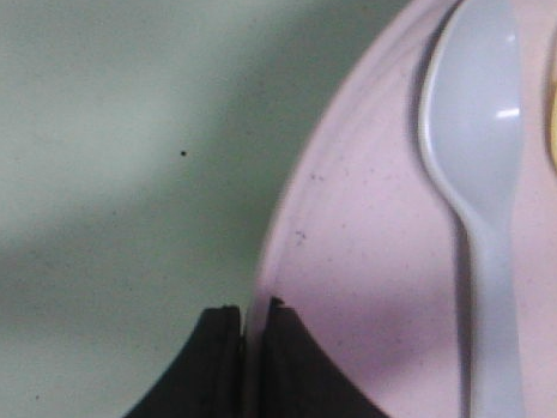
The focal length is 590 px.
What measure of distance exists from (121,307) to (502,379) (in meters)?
0.112

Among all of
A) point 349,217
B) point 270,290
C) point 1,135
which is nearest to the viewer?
point 270,290

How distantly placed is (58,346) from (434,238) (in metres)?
0.111

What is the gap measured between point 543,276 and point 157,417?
0.140 metres

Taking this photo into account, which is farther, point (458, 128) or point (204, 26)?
point (204, 26)

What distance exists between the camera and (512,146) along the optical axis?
0.171 metres

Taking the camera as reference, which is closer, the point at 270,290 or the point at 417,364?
the point at 270,290

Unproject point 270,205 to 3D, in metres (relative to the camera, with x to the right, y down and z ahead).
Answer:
(-0.003, -0.001, 0.191)

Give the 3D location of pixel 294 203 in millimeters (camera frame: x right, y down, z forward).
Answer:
(4, -1, 135)

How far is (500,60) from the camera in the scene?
0.165 m

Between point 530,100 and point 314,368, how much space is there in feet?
0.385

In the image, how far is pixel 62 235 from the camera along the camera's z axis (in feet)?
0.561

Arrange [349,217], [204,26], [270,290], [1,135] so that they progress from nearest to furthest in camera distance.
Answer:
[270,290], [349,217], [1,135], [204,26]

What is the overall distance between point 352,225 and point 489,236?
0.045m

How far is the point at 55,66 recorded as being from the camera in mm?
175

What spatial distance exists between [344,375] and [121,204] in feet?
0.351

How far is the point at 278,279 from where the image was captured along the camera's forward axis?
13.6cm

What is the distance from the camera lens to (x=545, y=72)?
6.81 inches

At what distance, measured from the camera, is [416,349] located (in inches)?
6.36

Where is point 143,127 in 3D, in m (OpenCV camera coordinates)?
(-0.042, -0.025, 0.181)

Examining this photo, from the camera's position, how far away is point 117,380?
17.2 centimetres

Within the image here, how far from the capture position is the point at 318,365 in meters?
0.094
